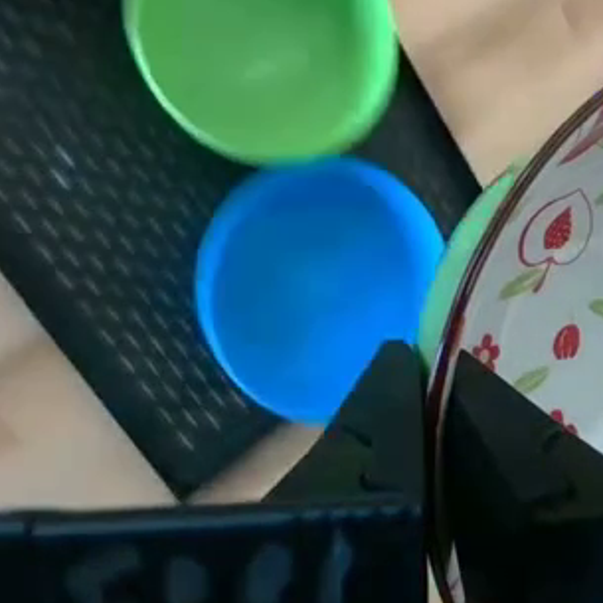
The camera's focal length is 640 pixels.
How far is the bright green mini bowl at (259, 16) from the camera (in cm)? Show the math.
Physical size: about 12.4 cm
Edges: (127, 32), (394, 32)
Size in pixels = 394 - 127 = 267 px
Depth = focal length * physical size / size in pixels = 640 * 12.4 / 267 = 29.7 cm
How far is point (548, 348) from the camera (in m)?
0.141
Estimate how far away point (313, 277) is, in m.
0.336
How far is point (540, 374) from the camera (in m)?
0.141
